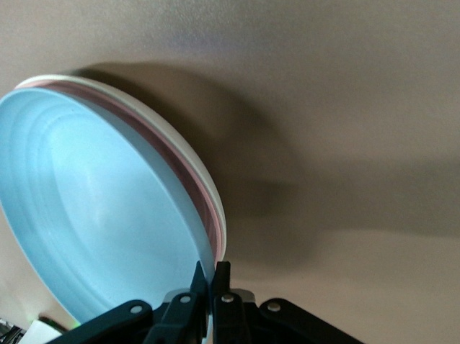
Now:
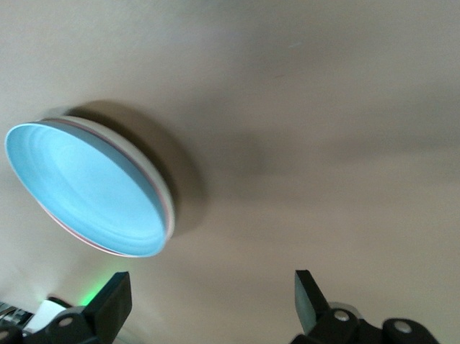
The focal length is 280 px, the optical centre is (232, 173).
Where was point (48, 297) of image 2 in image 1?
[40, 317]
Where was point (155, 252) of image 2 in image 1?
hidden
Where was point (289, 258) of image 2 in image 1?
[396, 317]
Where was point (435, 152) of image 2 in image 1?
out of view
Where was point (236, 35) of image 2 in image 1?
out of view
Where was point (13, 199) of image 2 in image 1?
out of view
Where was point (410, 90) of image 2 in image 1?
out of view
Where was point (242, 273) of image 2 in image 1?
hidden
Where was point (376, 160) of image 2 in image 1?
out of view
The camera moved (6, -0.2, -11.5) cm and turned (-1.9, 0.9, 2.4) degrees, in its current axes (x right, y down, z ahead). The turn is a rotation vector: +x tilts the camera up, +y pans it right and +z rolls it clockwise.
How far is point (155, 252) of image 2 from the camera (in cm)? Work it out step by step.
Same point in image 1: hidden, so can't triangulate
Depth by eye ~ 33.9 cm
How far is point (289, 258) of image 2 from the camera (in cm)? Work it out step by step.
Same point in image 1: (396, 317)
Lens distortion: small
Without the rotation = (396, 317) rotated by (1.9, -0.9, -2.4) degrees = (393, 298)
Disparity in x = 393 - 289 = 104 px
Pixels from centre = 393 - 232 = 161 px
Depth = (focal length * move right - pixels from centre * move ahead) / disparity = (280 * 6 - 161 * (-11.5)) / 104 = (1680 - (-1851.5)) / 104 = 3531.5 / 104 = 34.0 cm
